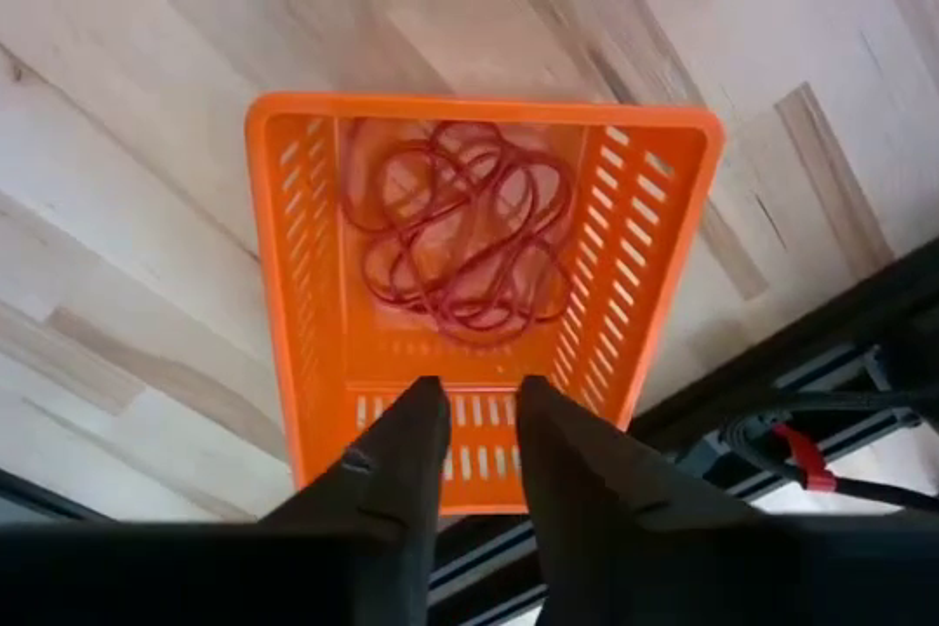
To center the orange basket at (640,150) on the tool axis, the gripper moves 0.048 meters right and 0.041 meters up.
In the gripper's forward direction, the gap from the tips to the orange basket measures 0.070 meters.
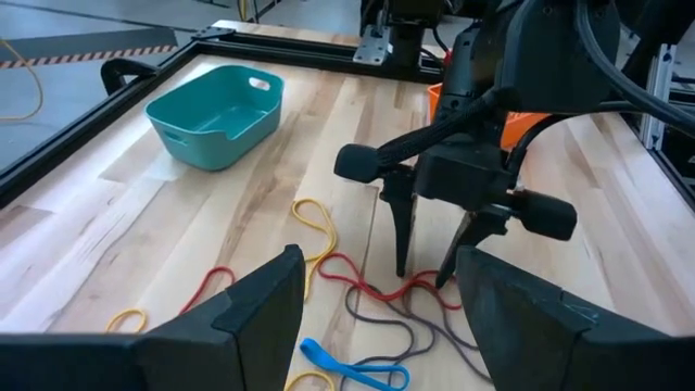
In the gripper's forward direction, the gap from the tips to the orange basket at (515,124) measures 0.340 meters.
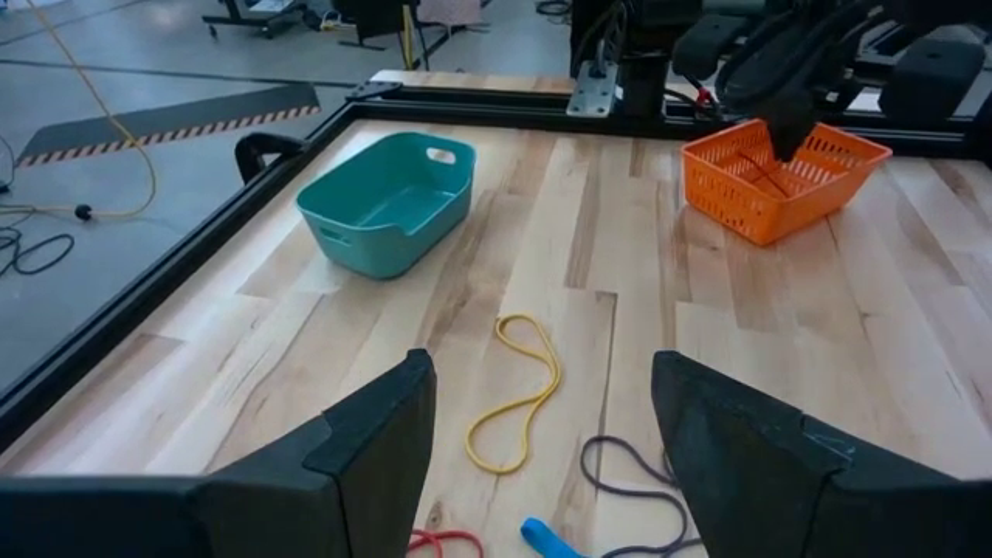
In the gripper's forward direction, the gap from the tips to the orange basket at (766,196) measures 0.303 meters.
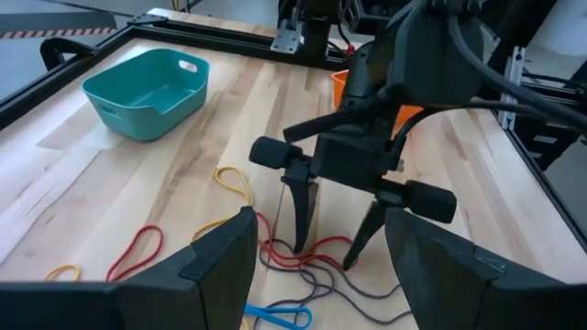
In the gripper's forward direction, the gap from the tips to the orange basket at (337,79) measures 0.385 meters.
